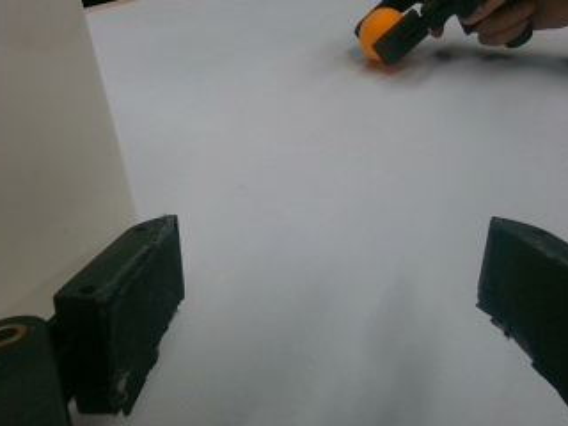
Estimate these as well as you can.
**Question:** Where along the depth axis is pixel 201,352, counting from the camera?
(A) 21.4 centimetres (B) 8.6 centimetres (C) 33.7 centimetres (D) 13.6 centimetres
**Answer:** (D)

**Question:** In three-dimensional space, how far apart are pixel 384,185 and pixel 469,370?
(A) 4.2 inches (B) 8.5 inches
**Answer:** (A)

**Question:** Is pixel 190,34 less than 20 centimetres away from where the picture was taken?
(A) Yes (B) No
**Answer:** (B)

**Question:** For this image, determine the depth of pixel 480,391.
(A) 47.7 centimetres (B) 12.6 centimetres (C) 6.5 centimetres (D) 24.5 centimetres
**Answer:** (B)

